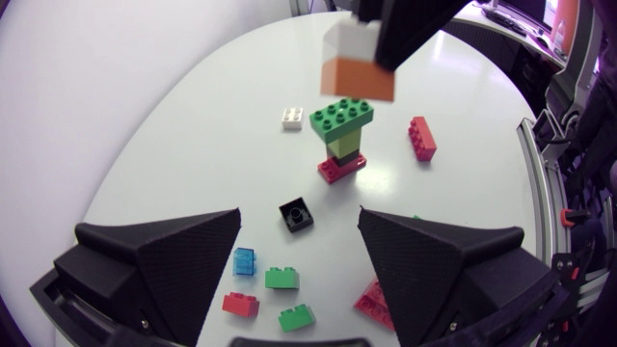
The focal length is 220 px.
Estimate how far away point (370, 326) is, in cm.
17.6
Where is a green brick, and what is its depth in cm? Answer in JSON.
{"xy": [343, 117], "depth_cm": 21.1}
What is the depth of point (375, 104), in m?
0.366
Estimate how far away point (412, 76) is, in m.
0.404
